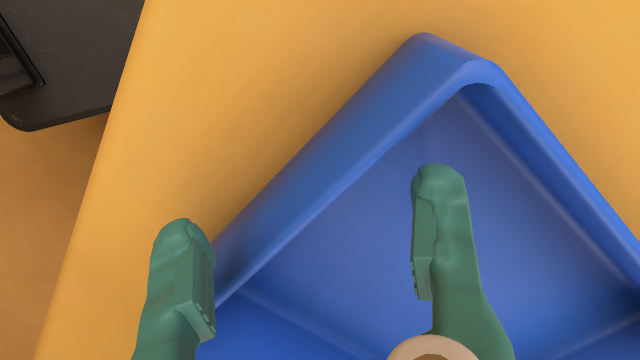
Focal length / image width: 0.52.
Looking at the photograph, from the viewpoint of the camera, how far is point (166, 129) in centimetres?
16.3

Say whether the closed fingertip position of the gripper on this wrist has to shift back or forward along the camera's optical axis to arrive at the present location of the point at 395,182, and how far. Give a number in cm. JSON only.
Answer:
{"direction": "forward", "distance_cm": 5.2}

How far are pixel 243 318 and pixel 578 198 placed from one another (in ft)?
0.570

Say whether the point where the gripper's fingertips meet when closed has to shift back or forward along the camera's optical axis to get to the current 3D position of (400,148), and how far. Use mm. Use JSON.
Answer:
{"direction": "forward", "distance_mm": 42}

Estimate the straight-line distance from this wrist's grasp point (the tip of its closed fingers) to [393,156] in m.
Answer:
0.065

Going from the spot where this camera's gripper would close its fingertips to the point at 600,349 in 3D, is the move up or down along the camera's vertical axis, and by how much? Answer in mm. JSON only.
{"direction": "down", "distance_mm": 106}

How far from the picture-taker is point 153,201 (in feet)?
0.603

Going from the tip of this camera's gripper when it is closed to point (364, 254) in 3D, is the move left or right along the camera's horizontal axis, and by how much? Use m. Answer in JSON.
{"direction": "right", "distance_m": 0.031}

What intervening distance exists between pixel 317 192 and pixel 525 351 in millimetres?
240

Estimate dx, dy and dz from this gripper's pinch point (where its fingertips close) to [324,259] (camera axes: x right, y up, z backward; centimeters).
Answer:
(0.7, -3.4, -7.8)

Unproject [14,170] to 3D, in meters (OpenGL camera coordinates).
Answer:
(-0.939, 0.029, -1.044)

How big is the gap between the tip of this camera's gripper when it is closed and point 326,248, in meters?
0.079

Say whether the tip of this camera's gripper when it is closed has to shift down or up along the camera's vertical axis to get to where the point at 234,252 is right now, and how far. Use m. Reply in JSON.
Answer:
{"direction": "down", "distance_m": 0.019}

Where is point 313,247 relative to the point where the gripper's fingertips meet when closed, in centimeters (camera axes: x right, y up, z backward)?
(0.1, -2.6, -7.3)

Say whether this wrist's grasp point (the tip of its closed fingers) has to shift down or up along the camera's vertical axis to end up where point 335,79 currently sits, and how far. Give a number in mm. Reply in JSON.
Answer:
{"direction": "up", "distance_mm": 58}

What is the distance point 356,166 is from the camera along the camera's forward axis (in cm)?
10.8

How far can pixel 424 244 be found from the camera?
86mm

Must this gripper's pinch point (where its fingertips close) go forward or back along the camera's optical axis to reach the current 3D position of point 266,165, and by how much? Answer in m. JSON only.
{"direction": "forward", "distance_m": 0.052}

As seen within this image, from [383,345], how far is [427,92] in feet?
0.678

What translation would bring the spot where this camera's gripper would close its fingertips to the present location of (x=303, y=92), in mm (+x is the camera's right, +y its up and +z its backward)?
(-3, 53, -33)
